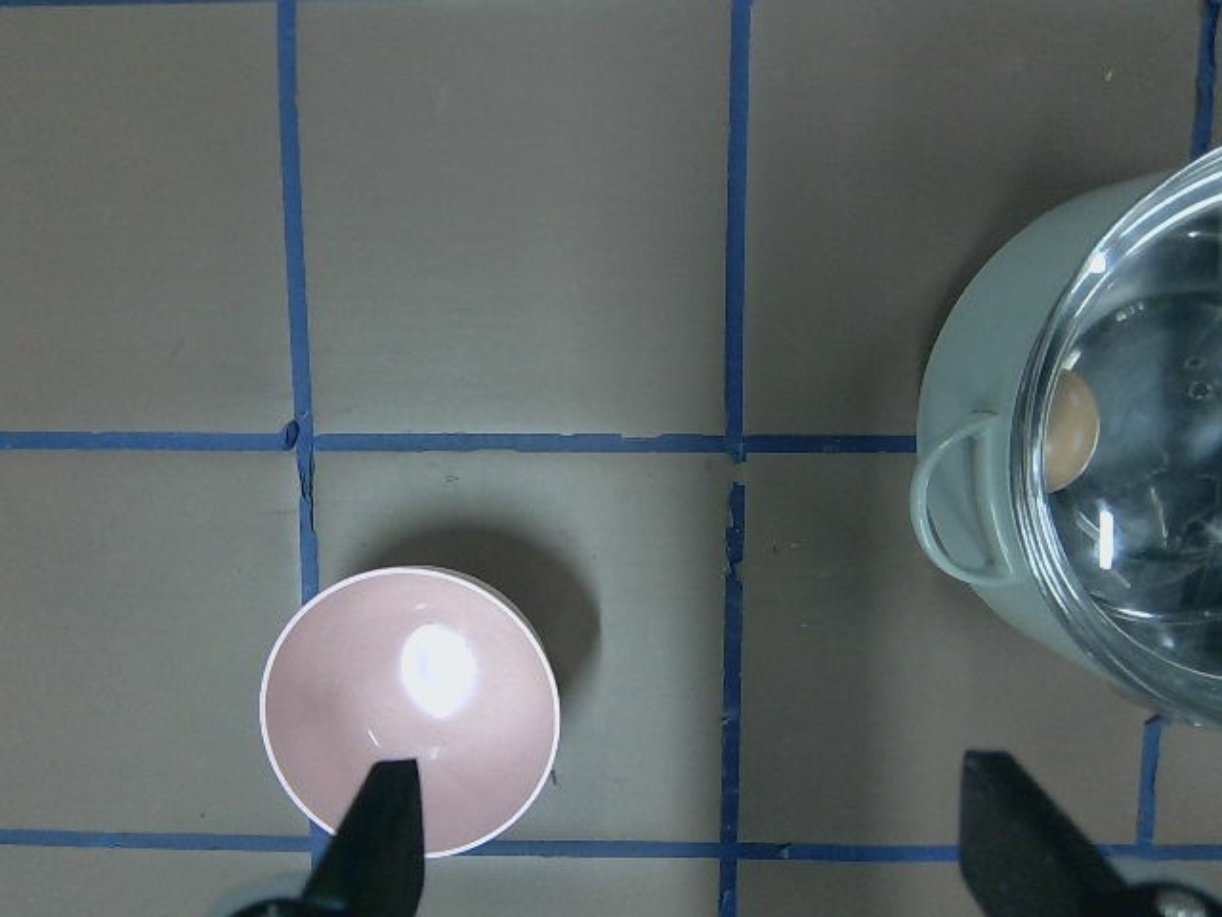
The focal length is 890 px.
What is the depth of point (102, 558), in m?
0.50
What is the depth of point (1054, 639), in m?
0.39
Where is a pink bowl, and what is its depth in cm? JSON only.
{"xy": [417, 663], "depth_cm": 49.9}
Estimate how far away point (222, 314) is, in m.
0.49
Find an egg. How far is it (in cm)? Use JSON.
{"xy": [1072, 438], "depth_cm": 40.9}
